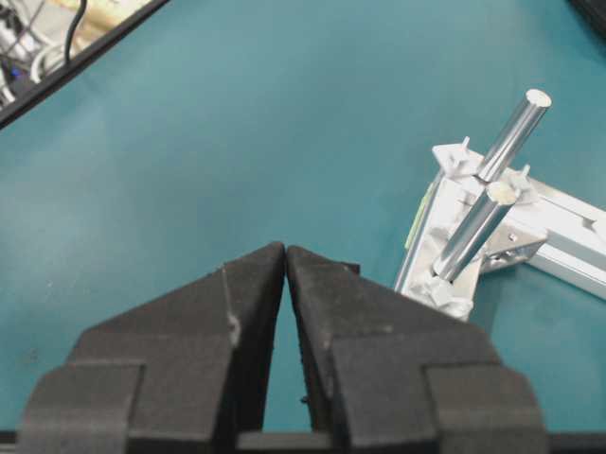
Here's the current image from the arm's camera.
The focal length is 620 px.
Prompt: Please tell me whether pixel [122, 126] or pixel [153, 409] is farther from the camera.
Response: pixel [122, 126]

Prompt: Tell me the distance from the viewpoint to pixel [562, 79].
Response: 46.2 centimeters

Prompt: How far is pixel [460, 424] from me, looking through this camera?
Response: 6.9 centimeters

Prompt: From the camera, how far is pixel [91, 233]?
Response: 27.5 centimeters

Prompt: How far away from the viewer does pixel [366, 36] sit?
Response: 43.9 centimeters

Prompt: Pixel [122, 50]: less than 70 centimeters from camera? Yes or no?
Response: yes

